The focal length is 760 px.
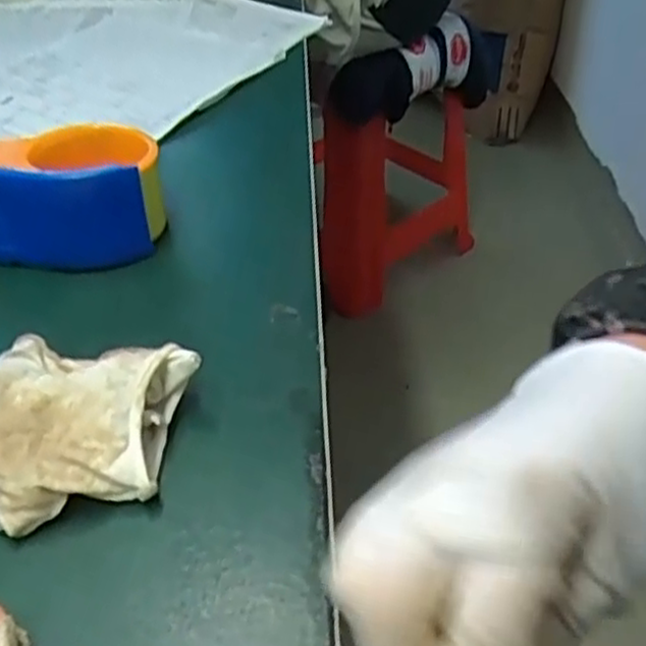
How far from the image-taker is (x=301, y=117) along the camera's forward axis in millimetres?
583

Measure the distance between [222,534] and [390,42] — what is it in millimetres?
1195

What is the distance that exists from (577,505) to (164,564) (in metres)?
0.17

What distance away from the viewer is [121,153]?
1.494 feet

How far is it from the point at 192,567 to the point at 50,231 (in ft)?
0.77

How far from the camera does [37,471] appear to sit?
30.1cm

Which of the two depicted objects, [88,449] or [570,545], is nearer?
[570,545]

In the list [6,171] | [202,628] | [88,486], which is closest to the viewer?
[202,628]

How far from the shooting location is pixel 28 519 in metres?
0.30

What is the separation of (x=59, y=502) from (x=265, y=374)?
11.5cm

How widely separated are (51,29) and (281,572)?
64.4 cm

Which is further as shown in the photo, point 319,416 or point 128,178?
point 128,178

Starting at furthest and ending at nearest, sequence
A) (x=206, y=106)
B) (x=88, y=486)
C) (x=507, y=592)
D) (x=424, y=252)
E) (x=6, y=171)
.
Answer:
1. (x=424, y=252)
2. (x=206, y=106)
3. (x=6, y=171)
4. (x=88, y=486)
5. (x=507, y=592)

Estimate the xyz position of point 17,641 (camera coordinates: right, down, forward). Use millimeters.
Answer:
(-106, 110, 255)

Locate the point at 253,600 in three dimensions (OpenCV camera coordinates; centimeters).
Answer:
(-2.6, 10.5, 28.1)

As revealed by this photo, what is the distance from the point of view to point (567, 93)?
2.25m

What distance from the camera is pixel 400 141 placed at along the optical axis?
71.89 inches

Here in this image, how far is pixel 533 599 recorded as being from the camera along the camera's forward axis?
0.18 m

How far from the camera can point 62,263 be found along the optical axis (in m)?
0.45

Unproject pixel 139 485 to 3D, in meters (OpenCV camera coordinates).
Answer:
(-0.076, 0.067, 0.309)

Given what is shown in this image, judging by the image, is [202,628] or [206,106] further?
[206,106]

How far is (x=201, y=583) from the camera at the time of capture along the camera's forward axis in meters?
0.29
